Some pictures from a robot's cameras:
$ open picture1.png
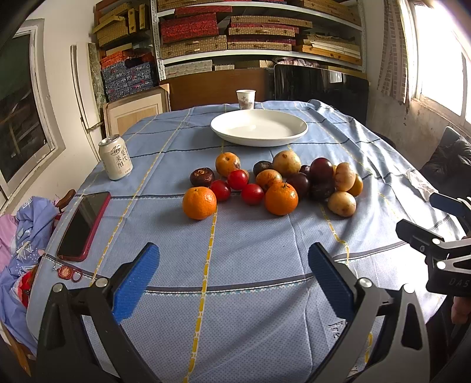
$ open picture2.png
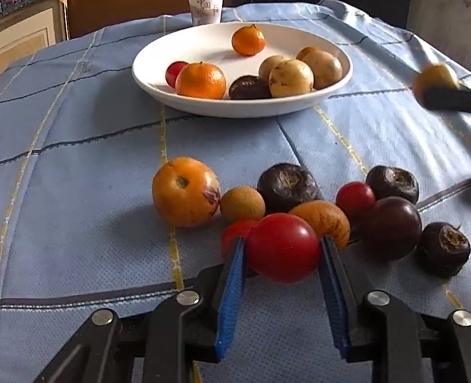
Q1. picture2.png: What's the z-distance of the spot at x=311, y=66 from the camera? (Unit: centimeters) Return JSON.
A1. {"estimate_cm": 25.8}

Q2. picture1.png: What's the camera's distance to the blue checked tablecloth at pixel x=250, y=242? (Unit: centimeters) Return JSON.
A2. {"estimate_cm": 20.8}

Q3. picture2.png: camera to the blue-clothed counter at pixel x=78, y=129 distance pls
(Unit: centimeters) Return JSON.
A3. {"estimate_cm": 26.9}

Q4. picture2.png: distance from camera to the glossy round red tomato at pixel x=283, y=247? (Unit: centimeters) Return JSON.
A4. {"estimate_cm": 11.0}

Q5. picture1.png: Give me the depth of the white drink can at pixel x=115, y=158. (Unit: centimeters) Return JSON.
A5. {"estimate_cm": 31.6}

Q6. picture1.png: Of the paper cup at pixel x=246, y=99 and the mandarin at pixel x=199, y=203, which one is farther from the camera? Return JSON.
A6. {"estimate": "paper cup"}

